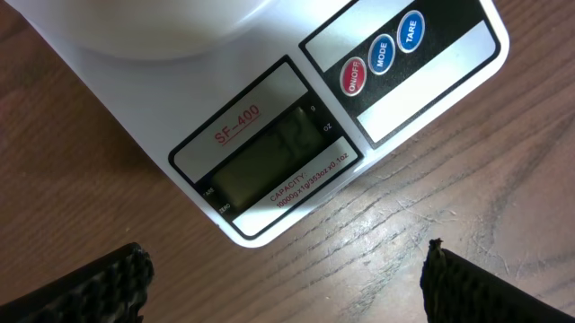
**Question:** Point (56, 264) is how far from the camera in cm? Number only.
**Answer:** 16

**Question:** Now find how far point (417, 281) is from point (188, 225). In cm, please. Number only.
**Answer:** 13

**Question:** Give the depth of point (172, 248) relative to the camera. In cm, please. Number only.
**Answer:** 16

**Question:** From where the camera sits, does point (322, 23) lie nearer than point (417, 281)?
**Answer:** yes

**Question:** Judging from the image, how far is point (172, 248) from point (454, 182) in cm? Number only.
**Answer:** 15

